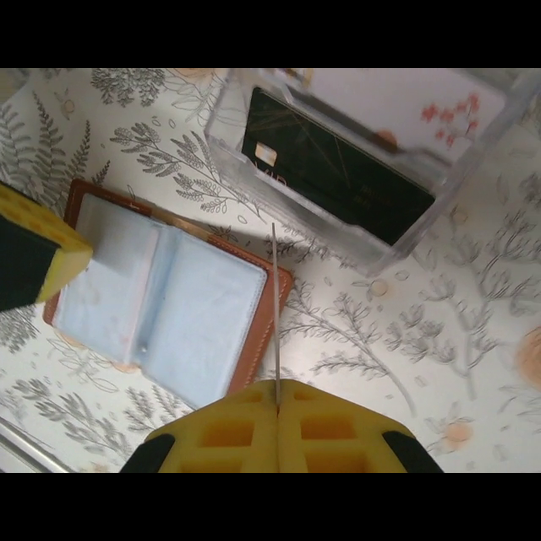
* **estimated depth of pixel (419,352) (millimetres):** 183
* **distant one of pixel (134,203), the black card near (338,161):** pixel (134,203)
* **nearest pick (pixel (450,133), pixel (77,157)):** pixel (450,133)
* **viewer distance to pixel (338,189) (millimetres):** 145
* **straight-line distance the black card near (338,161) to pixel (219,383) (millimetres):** 134
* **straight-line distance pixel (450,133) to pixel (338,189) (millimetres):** 47
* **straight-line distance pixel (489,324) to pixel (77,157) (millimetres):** 264
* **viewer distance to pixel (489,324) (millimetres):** 174
